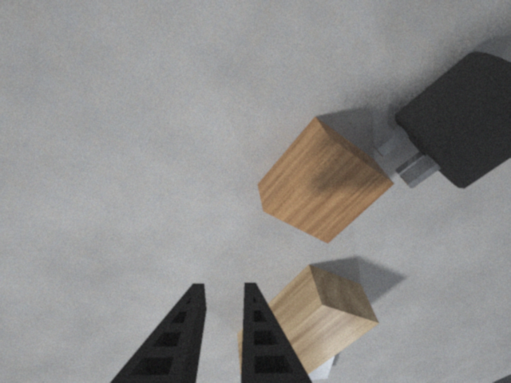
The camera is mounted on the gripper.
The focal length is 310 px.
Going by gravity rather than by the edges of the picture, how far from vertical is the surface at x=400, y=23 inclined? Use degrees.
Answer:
90
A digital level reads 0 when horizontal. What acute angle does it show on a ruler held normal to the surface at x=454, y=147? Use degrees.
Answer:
64
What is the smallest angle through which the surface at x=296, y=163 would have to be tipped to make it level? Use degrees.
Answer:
90
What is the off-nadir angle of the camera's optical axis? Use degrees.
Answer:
37
